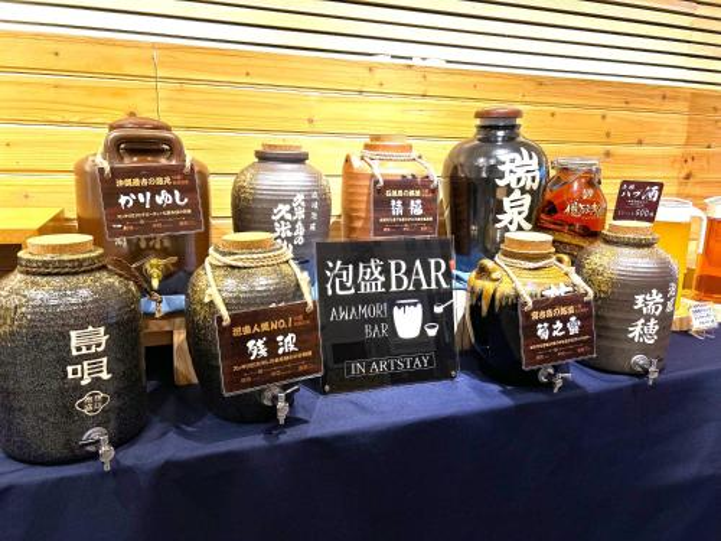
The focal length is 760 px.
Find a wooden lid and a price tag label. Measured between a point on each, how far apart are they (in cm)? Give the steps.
Wooden lid: pixel (59, 244), depth: about 114.3 cm
Price tag label: pixel (268, 348), depth: about 121.6 cm
Difference across the image: about 34.7 cm
Depth difference = 121.6 - 114.3 = 7.3 cm
Straight-line distance = sqrt(difference across the image^2 + depth difference^2) = sqrt(34.7^2 + 7.3^2) = 35.5 cm
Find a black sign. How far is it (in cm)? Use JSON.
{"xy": [385, 312], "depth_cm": 141.5}
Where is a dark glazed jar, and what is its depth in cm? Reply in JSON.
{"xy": [237, 300], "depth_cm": 121.6}
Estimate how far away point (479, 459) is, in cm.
138.5
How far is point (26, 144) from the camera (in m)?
1.62
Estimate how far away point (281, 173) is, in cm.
149.8
